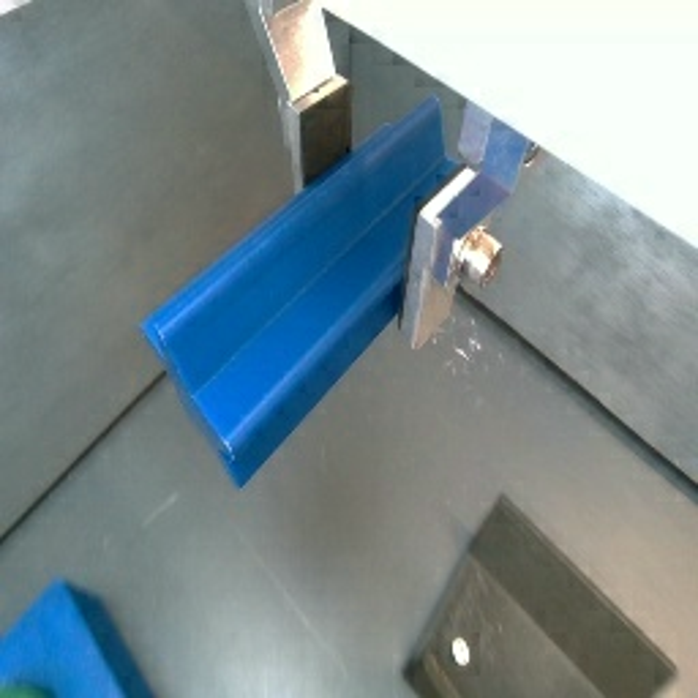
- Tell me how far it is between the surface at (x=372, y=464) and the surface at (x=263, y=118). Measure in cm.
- 25.0cm
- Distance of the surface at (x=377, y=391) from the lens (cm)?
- 36.0cm
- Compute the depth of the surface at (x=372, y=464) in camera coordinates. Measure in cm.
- 33.4cm
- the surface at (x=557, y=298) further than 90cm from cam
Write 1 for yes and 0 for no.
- 0
